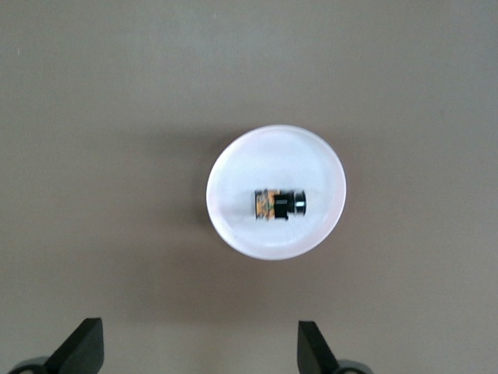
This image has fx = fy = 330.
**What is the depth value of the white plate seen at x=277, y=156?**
44.0 cm

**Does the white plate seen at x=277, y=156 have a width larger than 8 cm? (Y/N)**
Y

